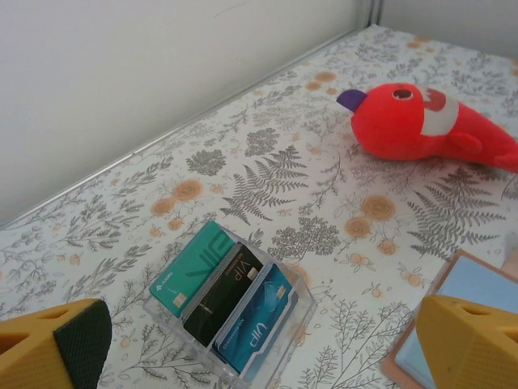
If the teal credit card seen at (x=182, y=279) tows the red fish toy behind it, which way is the pair heading in the image, left or right? -> Left.
If you reflected this image in a mirror held along its bottom edge, would the reflection show the red fish toy to the right or left of the teal credit card seen at (x=182, y=279)? -> Right.
If the image were displayed upside down on a monitor, which of the teal credit card seen at (x=182, y=279) or the red fish toy would a viewer see further up the screen? -> The teal credit card.
